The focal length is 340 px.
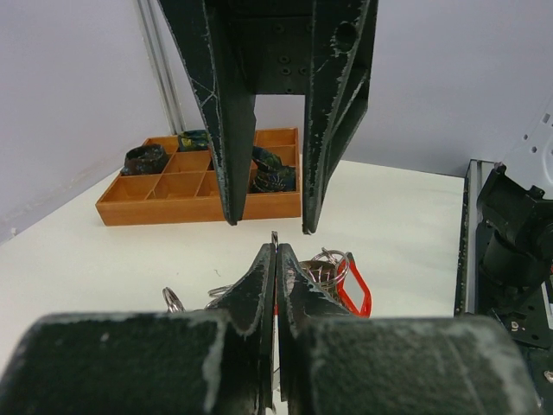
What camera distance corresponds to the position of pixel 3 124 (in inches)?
22.19

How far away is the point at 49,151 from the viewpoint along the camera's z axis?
2.106 ft

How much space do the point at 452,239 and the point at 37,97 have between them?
74.7 cm

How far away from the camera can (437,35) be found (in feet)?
1.891

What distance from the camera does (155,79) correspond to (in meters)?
0.846

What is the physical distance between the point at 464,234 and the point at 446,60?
314 mm

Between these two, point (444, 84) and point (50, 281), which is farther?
point (444, 84)

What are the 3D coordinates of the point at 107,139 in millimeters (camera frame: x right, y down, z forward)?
(-391, -151, 752)

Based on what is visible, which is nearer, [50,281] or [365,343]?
[365,343]

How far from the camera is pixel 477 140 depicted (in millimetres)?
646

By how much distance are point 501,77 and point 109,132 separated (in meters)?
0.789

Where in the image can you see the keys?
[353,291]

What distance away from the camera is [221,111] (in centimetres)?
13.9

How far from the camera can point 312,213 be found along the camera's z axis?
0.147 metres

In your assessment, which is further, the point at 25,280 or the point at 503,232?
the point at 25,280

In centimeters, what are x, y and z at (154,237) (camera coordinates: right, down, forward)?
(-21.2, 5.0, 55.8)

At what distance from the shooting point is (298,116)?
763 millimetres

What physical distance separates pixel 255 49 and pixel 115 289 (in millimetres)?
428
